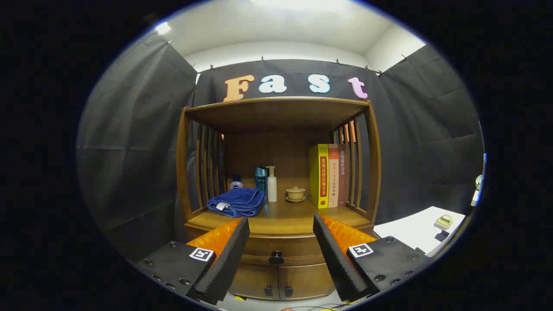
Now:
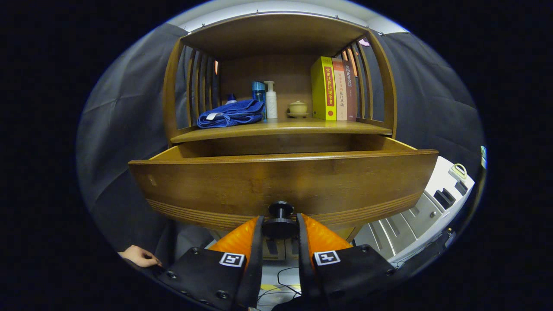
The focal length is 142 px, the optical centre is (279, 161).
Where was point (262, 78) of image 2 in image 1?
[264, 159]
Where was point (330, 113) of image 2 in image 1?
[322, 202]
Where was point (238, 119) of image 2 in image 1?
[243, 212]
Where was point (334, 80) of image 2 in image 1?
[328, 171]
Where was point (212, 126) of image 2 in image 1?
[221, 213]
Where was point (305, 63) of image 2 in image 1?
[304, 143]
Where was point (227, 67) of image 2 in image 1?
[231, 142]
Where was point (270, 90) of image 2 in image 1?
[271, 176]
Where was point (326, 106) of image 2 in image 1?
[319, 196]
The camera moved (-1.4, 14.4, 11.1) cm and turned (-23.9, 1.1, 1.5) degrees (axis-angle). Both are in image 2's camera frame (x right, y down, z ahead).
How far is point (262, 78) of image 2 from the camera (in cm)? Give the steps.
In image 1: (264, 159)
Lens distortion: too large to triangulate
Depth ≈ 54.0 cm
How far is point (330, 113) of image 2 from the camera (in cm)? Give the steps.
In image 1: (322, 202)
Lens distortion: too large to triangulate
Depth ≈ 44.0 cm
